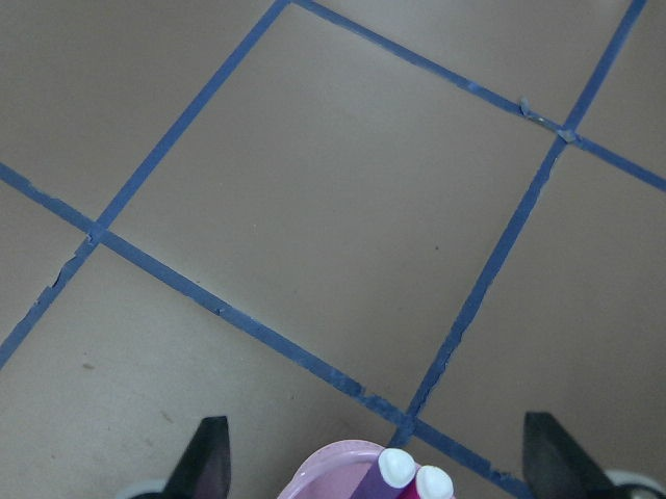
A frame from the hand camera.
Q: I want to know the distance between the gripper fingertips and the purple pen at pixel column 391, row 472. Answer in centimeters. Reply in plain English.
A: From the fingertips, the distance to the purple pen at pixel column 391, row 472 comes to 5.0 cm.
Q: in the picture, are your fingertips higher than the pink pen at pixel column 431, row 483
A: Yes.
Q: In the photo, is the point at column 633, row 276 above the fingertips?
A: Yes.
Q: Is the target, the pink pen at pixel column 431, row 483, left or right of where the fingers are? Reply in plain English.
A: Compared with the jaws, the pink pen at pixel column 431, row 483 is off to the right.
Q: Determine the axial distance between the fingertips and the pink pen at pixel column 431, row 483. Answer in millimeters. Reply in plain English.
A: In the pointing direction, the distance still to close between the jaws and the pink pen at pixel column 431, row 483 is 32 mm.
